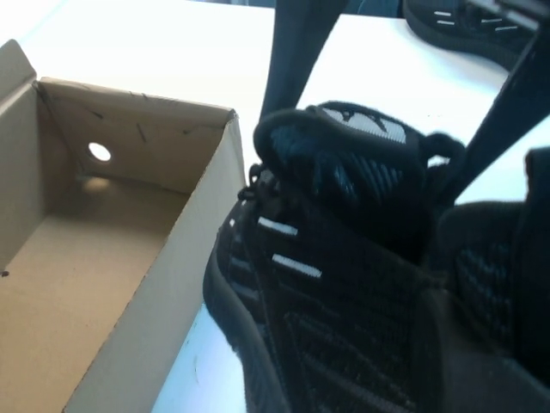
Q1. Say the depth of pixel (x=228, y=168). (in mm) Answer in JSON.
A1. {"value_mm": 456}

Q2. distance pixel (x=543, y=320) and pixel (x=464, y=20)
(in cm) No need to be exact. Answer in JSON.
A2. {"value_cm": 72}

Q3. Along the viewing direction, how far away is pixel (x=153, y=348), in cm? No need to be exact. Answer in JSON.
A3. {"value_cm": 39}

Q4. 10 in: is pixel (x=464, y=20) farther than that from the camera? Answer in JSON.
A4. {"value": true}

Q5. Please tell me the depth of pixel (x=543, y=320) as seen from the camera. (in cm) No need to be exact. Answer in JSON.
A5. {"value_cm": 9}

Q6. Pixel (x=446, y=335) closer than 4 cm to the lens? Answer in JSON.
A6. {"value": false}

